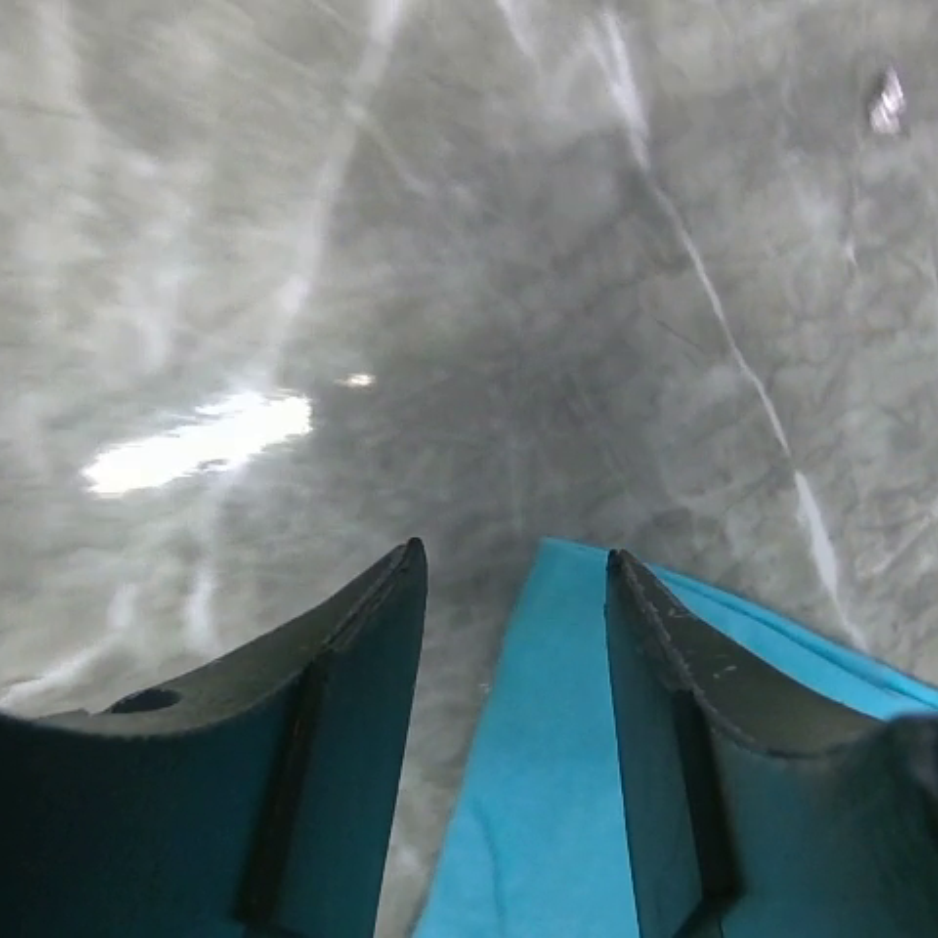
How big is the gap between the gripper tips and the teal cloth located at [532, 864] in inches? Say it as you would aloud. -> Three inches
